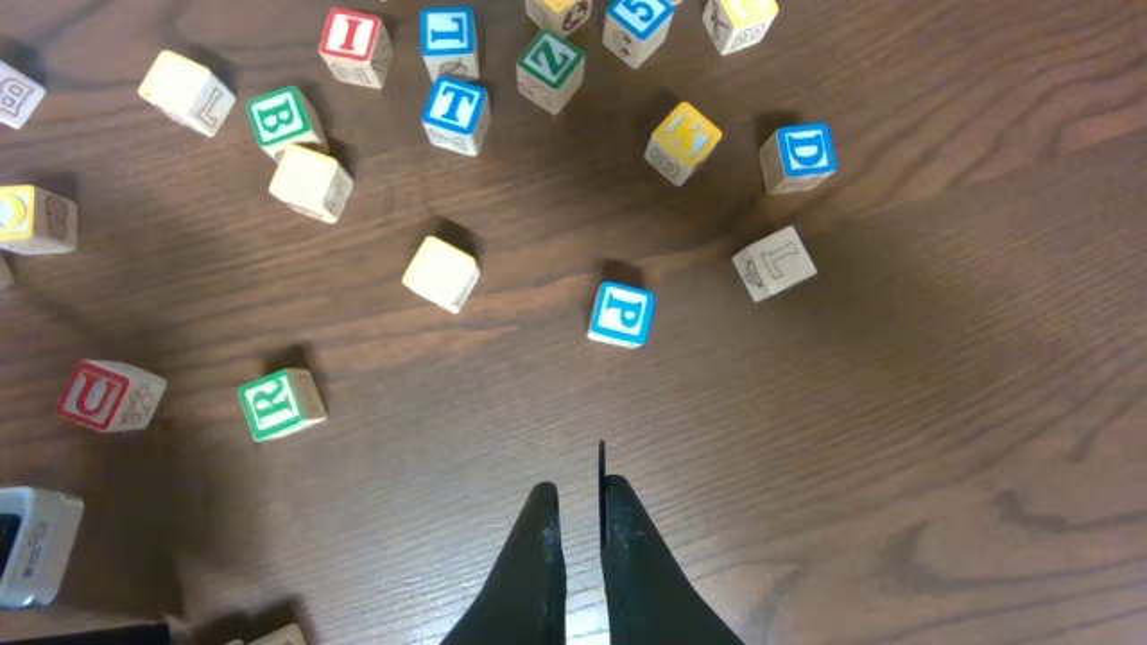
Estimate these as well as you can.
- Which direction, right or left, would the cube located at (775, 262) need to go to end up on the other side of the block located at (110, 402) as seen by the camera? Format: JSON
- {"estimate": "left"}
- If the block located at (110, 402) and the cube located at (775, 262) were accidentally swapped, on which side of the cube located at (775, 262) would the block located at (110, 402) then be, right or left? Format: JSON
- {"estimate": "right"}
